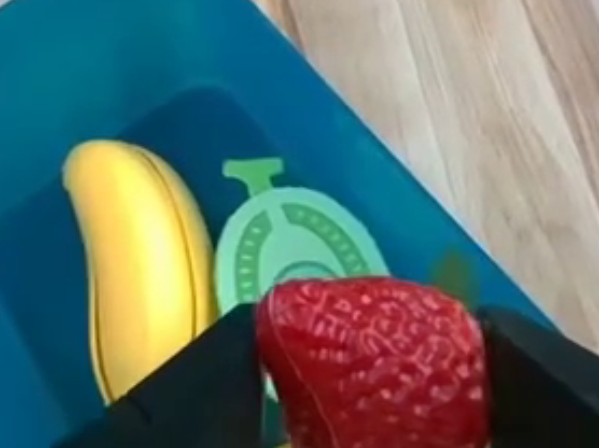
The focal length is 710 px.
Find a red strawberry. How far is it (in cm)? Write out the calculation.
Pixel: (371, 384)
Endpoints: (278, 395), (487, 389)
Span in pixels = sqrt((487 - 278)**2 + (395 - 389)**2) = 209 px
Physical span ~ 2.8 cm
Depth = focal length * physical span / span in pixels = 710 * 2.8 / 209 = 9.5 cm
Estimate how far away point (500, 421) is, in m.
0.095
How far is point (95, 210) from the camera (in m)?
0.213
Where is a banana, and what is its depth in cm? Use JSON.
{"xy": [138, 296], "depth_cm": 19.9}
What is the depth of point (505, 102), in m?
0.243
